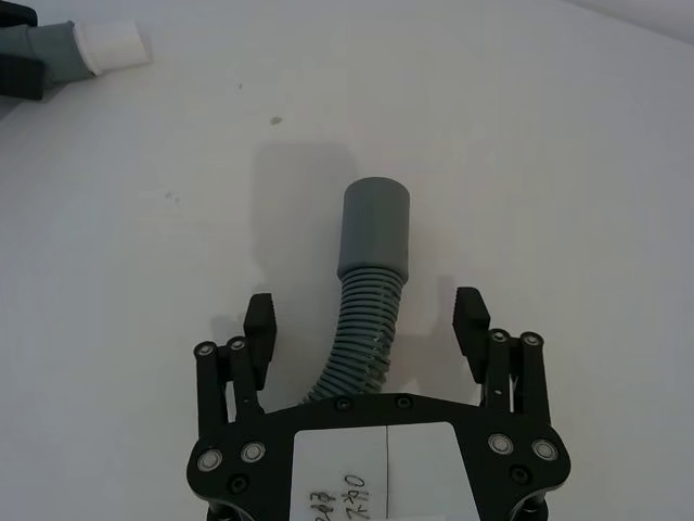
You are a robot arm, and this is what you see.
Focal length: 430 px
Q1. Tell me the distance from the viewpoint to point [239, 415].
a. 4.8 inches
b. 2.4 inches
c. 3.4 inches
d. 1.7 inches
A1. a.

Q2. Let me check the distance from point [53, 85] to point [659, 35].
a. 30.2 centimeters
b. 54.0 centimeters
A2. a.

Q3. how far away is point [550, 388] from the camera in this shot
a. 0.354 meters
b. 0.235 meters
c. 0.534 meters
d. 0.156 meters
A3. d.

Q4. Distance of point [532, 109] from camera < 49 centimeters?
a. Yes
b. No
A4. a.

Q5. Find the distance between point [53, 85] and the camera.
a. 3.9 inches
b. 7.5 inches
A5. b.

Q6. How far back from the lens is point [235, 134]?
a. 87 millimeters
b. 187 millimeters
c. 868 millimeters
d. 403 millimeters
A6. b.

